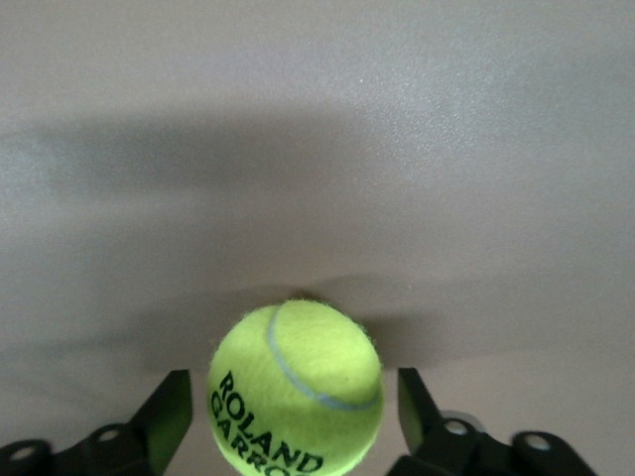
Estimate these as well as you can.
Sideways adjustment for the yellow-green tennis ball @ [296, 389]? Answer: Looks like 0.3 cm to the right.
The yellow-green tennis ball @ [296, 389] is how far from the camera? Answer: Roughly 12.2 cm.
